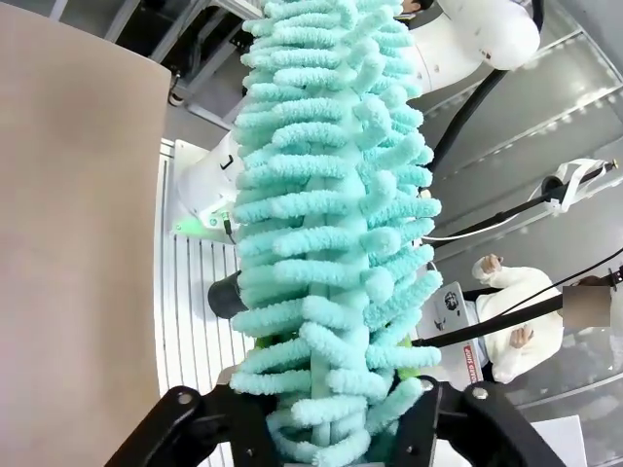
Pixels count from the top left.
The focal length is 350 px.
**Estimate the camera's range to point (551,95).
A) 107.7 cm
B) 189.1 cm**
B)

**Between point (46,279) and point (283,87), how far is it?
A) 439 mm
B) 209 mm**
A)

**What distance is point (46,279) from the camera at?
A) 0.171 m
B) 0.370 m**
B)

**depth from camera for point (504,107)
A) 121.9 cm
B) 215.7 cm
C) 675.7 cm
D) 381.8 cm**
B)

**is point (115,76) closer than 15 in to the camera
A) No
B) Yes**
A)

